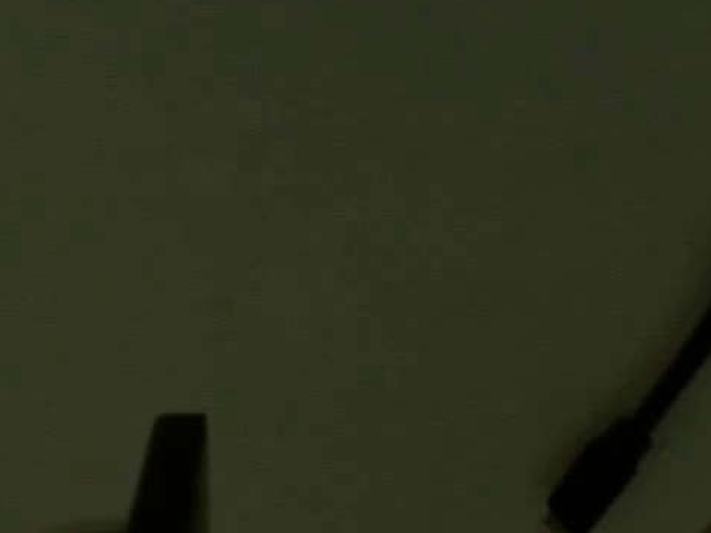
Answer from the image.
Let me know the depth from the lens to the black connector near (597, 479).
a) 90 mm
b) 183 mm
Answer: b)
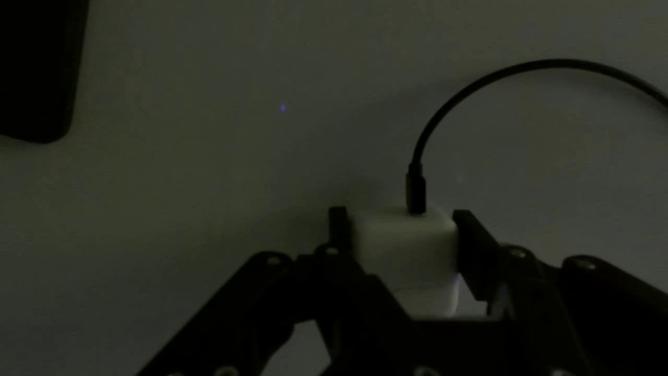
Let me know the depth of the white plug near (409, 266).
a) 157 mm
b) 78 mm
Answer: a)
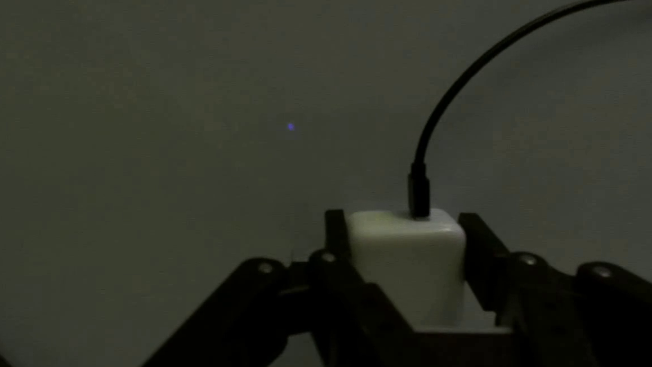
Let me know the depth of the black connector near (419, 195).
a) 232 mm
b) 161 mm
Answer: b)
